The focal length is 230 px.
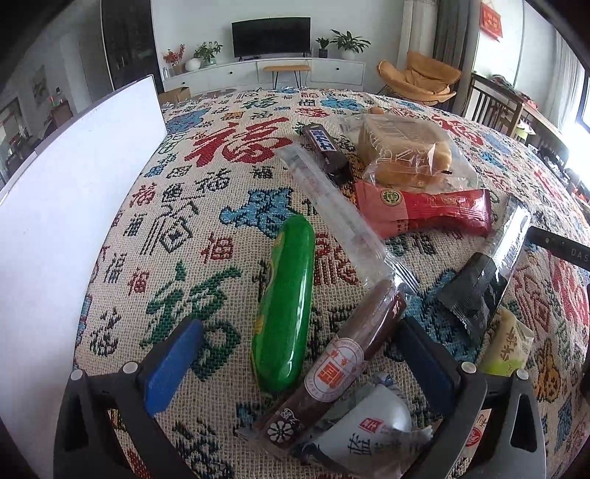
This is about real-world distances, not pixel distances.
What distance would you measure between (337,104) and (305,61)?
232.9cm

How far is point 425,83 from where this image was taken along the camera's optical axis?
1.320 meters

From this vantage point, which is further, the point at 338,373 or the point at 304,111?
the point at 304,111

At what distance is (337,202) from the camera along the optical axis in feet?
0.457

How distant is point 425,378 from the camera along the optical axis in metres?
0.070

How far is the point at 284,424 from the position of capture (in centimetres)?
6.8

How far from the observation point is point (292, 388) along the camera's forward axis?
0.264 feet

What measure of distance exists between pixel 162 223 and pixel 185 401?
0.423 ft

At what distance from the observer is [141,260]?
0.132 meters

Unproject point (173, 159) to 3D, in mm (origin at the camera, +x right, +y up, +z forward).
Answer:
(-139, 104, 211)

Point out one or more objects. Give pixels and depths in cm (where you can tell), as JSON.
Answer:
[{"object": "long clear pack", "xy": [332, 210]}, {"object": "white packet", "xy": [369, 431]}, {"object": "dark chocolate bar", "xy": [325, 151], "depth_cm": 17.7}, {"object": "black lettered bar", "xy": [561, 247]}, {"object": "tablecloth", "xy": [207, 206], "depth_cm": 16.2}, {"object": "yellow-green packet", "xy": [509, 346]}]

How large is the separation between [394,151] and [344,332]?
0.407 ft

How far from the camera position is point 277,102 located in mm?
312

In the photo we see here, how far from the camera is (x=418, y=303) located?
0.116 meters

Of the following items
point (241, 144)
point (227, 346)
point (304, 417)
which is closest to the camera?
point (304, 417)

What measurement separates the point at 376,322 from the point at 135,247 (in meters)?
0.167

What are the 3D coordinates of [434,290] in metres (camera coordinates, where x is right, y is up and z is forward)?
(0.084, -0.023, 0.121)

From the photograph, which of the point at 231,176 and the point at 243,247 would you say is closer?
the point at 243,247
